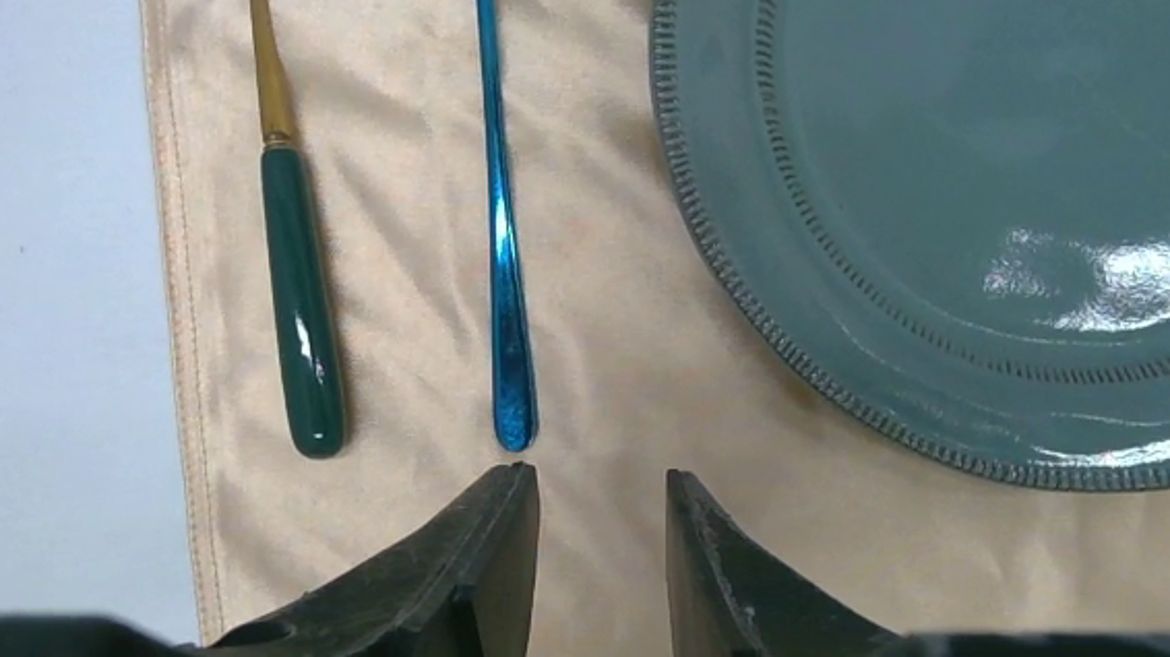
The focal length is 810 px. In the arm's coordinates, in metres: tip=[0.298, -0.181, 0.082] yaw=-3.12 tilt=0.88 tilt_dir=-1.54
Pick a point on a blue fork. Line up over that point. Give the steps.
Blue fork: at (513, 362)
Spot straight below the gripper: (611, 449)
Error right in the picture ~ -0.026 m
Error up in the picture ~ 0.023 m
Picture right, in the arm's axes = (cos(yaw), sin(yaw)) = (cos(-3.12), sin(-3.12)) = (-1.000, -0.022)
Picture up, in the arm's axes = (-sin(yaw), cos(yaw)) = (0.022, -1.000)
Move = error right * picture right + error up * picture up = -0.026 * (-1.000, -0.022) + 0.023 * (0.022, -1.000) = (0.027, -0.022) m
Goal = tip + move = (0.298, -0.181) + (0.027, -0.022) = (0.325, -0.203) m
Distance to move = sqrt(0.027**2 + (-0.022)**2) = 0.035 m
Lined up already (within 0.02 m)? 0.035 >= 0.02, so no
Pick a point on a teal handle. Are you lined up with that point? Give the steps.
Teal handle: at (306, 333)
Spot straight below the gripper: (611, 449)
Error right in the picture ~ -0.078 m
Error up in the picture ~ 0.030 m
Picture right, in the arm's axes = (cos(yaw), sin(yaw)) = (cos(-3.12), sin(-3.12)) = (-1.000, -0.022)
Picture up, in the arm's axes = (-sin(yaw), cos(yaw)) = (0.022, -1.000)
Move = error right * picture right + error up * picture up = -0.078 * (-1.000, -0.022) + 0.030 * (0.022, -1.000) = (0.079, -0.028) m
Goal = tip + move = (0.298, -0.181) + (0.079, -0.028) = (0.377, -0.209) m
Distance to move = sqrt(0.079**2 + (-0.028)**2) = 0.084 m
Lined up (within 0.02 m)? 0.084 >= 0.02, so no
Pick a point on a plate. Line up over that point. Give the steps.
Plate: at (968, 120)
Spot straight below the gripper: (611, 449)
Error right in the picture ~ 0.091 m
Error up in the picture ~ 0.085 m
Picture right, in the arm's axes = (cos(yaw), sin(yaw)) = (cos(-3.12), sin(-3.12)) = (-1.000, -0.022)
Picture up, in the arm's axes = (-sin(yaw), cos(yaw)) = (0.022, -1.000)
Move = error right * picture right + error up * picture up = 0.091 * (-1.000, -0.022) + 0.085 * (0.022, -1.000) = (-0.089, -0.087) m
Goal = tip + move = (0.298, -0.181) + (-0.089, -0.087) = (0.209, -0.268) m
Distance to move = sqrt((-0.089)**2 + (-0.087)**2) = 0.124 m
Lined up already (within 0.02 m)? 0.124 >= 0.02, so no
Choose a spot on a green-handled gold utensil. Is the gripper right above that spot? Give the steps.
Green-handled gold utensil: at (319, 393)
Spot straight below the gripper: (611, 449)
Error right in the picture ~ -0.076 m
Error up in the picture ~ 0.015 m
Picture right, in the arm's axes = (cos(yaw), sin(yaw)) = (cos(-3.12), sin(-3.12)) = (-1.000, -0.022)
Picture up, in the arm's axes = (-sin(yaw), cos(yaw)) = (0.022, -1.000)
Move = error right * picture right + error up * picture up = -0.076 * (-1.000, -0.022) + 0.015 * (0.022, -1.000) = (0.076, -0.013) m
Goal = tip + move = (0.298, -0.181) + (0.076, -0.013) = (0.374, -0.194) m
Distance to move = sqrt(0.076**2 + (-0.013)**2) = 0.077 m
Lined up (within 0.02 m)? 0.077 >= 0.02, so no
